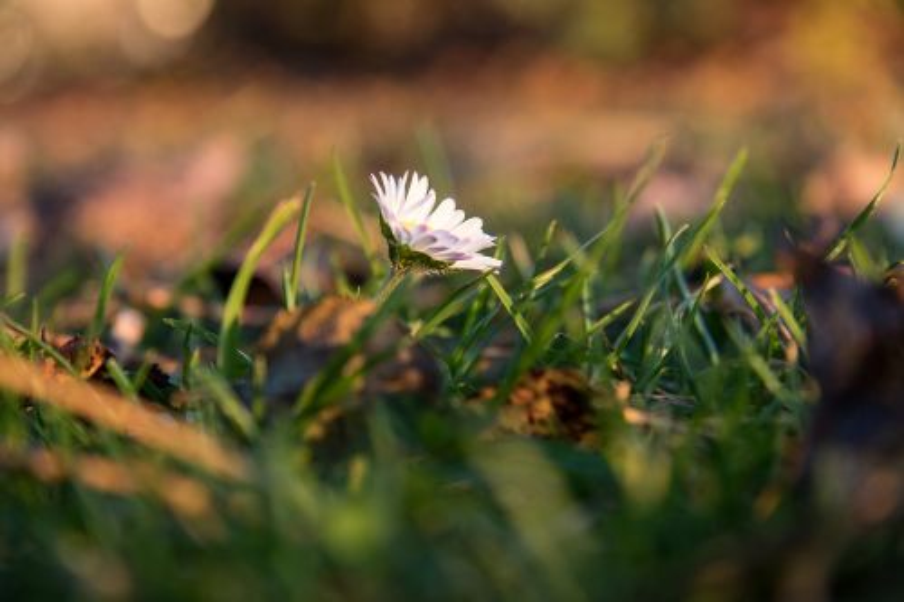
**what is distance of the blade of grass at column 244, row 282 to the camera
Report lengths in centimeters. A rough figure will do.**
29 cm

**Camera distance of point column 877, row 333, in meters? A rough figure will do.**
0.23 m

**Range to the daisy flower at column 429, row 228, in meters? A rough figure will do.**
0.30 m

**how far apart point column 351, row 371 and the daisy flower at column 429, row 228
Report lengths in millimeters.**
40 mm

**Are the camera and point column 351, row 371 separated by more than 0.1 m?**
yep

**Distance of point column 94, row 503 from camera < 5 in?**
nope

